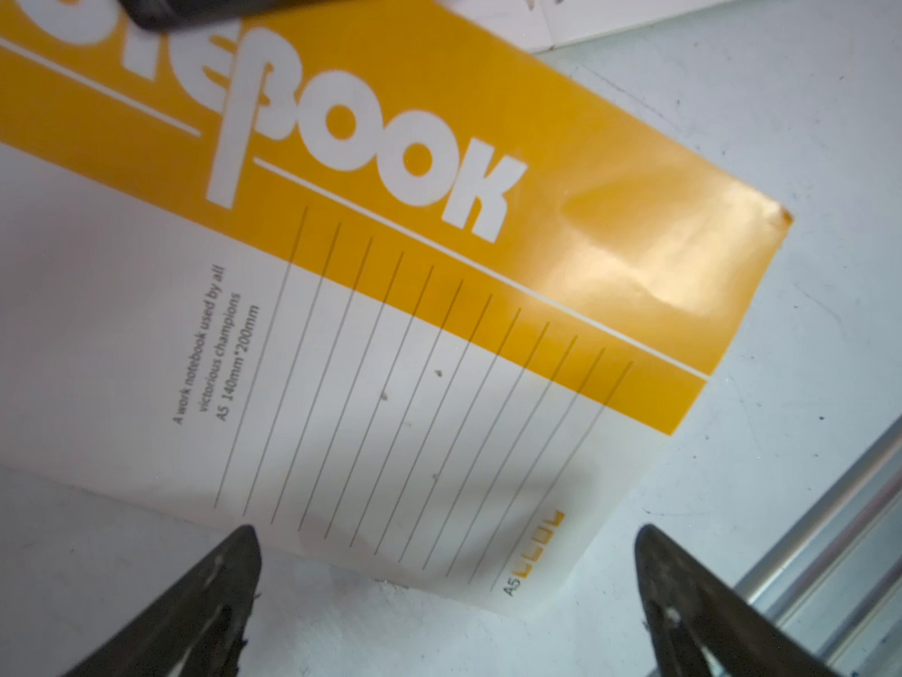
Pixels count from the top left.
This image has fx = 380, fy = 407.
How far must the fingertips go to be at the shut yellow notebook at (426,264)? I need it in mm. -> Roughly 68 mm.
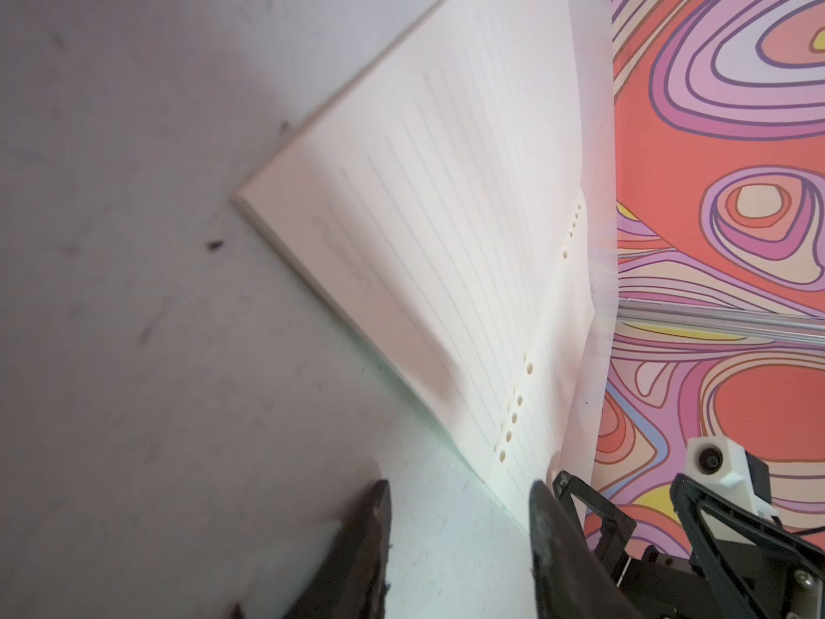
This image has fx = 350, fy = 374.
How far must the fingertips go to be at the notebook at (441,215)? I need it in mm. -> Roughly 75 mm.
